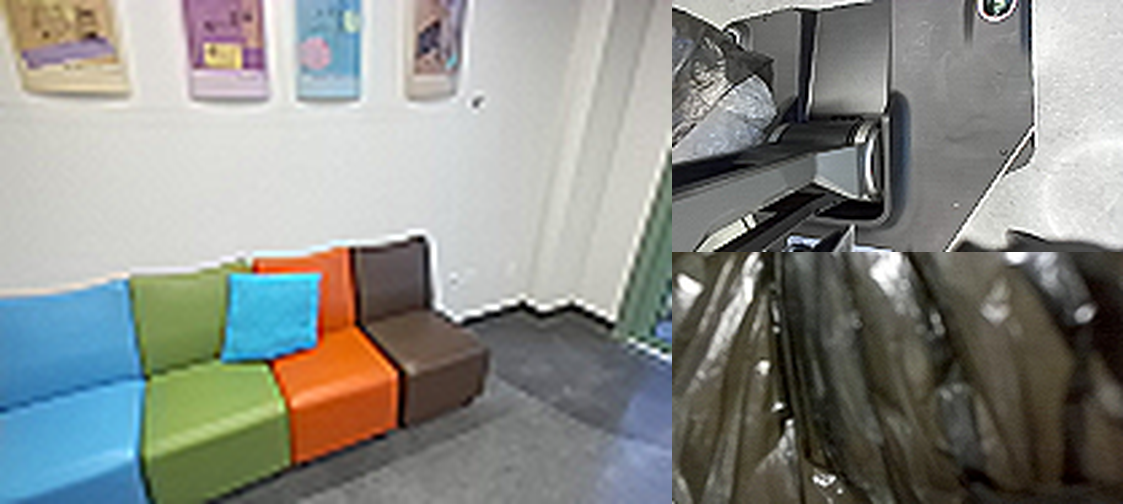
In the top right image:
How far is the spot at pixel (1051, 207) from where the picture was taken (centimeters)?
Approximately 62.0 centimeters.

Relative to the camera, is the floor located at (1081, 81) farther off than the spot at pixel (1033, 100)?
Yes.

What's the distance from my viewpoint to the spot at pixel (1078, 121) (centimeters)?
Approximately 59.1 centimeters.

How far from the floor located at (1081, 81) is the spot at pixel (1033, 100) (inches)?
Approximately 15.9 inches.

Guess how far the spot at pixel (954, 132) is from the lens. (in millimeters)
Approximately 377 millimeters.

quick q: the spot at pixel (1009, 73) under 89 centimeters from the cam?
Yes.

